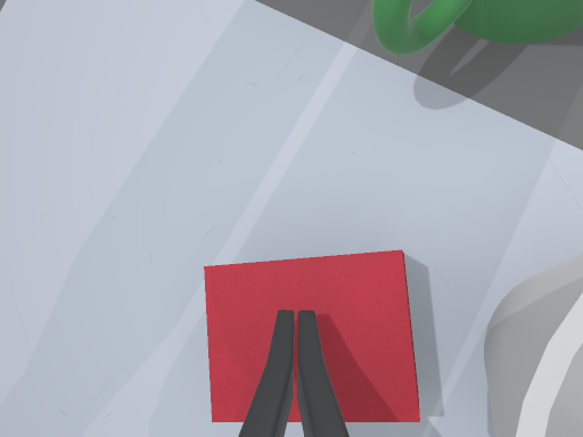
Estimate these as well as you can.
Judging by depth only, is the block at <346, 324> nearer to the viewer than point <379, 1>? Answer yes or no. No.
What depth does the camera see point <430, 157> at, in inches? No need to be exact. 7 inches.
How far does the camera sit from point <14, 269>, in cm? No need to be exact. 21 centimetres.
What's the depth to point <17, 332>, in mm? 209 millimetres.
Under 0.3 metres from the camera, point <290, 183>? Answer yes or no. Yes.
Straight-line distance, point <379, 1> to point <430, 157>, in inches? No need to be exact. 3 inches.
